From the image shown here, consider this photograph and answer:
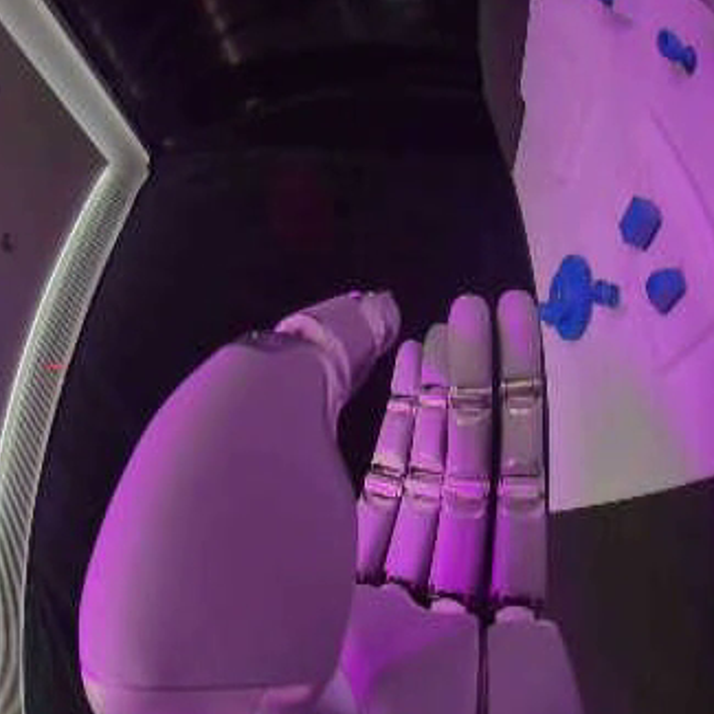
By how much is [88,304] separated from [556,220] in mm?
1673

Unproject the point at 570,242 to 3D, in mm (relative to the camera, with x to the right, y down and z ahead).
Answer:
(196, -89, 233)

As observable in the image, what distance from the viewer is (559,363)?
10.26 inches

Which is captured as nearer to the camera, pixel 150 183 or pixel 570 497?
pixel 570 497

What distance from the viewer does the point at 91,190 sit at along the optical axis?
3.445ft

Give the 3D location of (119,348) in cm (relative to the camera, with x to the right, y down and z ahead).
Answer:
(-89.6, -5.6, 90.3)

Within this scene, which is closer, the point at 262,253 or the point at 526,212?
the point at 526,212

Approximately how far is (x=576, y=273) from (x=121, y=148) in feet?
6.560

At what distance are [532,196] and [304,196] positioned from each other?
2.578 feet

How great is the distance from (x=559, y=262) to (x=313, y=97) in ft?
4.326

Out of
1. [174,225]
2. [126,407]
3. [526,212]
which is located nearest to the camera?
[526,212]

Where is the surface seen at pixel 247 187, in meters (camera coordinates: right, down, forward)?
(-0.407, -0.537, 1.044)

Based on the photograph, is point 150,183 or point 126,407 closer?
point 126,407

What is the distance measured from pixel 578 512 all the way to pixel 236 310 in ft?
2.828

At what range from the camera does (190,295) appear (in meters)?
0.902

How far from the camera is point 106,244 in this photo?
3.739 ft

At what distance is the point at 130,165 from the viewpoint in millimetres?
1270

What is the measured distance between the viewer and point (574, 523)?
8.03 inches

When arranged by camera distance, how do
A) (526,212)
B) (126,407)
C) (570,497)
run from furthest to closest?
(126,407), (526,212), (570,497)

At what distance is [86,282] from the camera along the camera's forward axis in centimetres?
103.8

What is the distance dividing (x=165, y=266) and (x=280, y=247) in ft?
1.690

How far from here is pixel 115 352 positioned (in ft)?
2.955

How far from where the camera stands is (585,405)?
0.680ft
